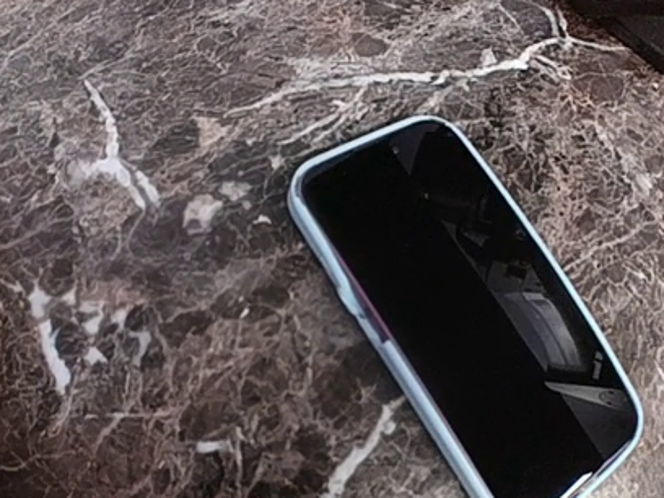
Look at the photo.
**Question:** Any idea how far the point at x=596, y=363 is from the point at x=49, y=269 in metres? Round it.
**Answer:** Best guess: 0.20 meters.

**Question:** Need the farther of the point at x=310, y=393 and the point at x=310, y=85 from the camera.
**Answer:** The point at x=310, y=85, by depth.

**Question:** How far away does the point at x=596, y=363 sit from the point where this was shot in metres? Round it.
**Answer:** 0.18 meters or so.

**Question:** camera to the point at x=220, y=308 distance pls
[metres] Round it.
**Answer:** Maybe 0.18 meters.

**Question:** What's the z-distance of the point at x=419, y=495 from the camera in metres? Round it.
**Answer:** About 0.17 meters from the camera.

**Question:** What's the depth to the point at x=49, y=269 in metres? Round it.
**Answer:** That's 0.18 meters.

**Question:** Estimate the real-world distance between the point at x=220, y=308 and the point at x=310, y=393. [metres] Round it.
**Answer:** Approximately 0.04 meters.

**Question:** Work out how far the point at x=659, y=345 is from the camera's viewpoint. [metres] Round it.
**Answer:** About 0.21 meters.

